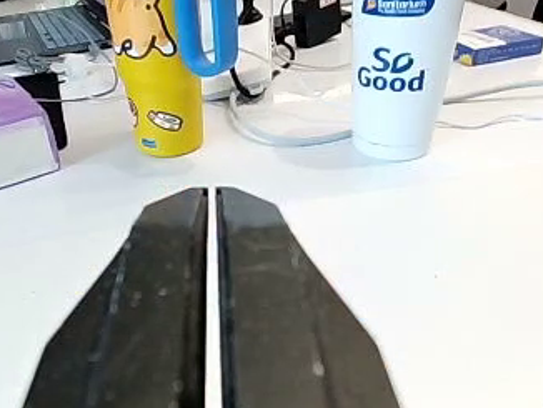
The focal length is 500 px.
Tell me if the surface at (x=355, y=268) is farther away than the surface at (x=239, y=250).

yes

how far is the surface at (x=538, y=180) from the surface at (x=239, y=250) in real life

around 38.2 centimetres

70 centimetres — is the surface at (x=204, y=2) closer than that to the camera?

yes

